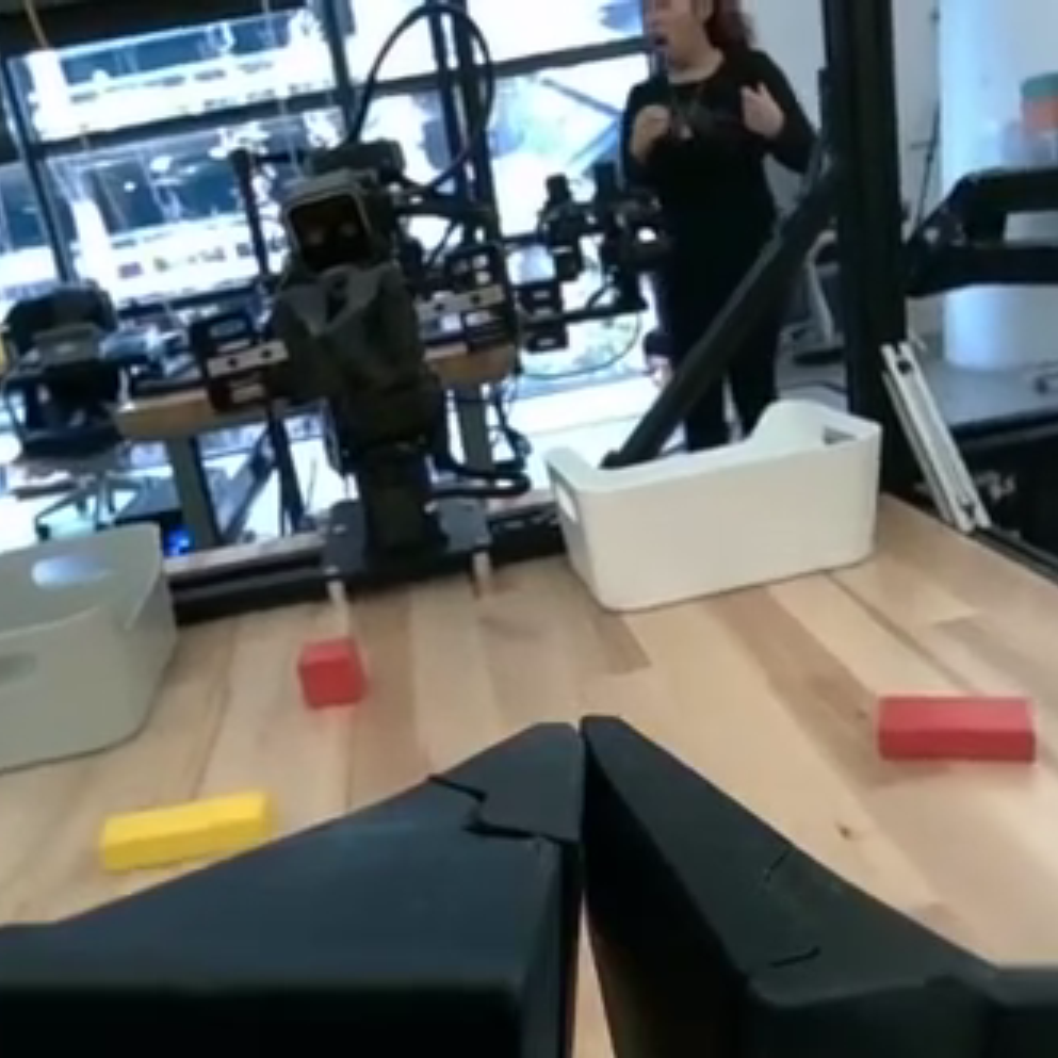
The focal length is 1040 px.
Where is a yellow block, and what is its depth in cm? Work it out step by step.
Location: (202, 829)
Endpoints: (102, 847), (268, 817)
Size in the image = sqrt((268 - 102)^2 + (847 - 817)^2) = 169 px
Physical size ≈ 7.6 cm
Distance = focal length * physical size / size in the image = 1040 * 7.6 / 169 = 46.8 cm
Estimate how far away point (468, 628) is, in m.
0.660
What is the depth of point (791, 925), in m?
0.063
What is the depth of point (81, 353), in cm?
348.4
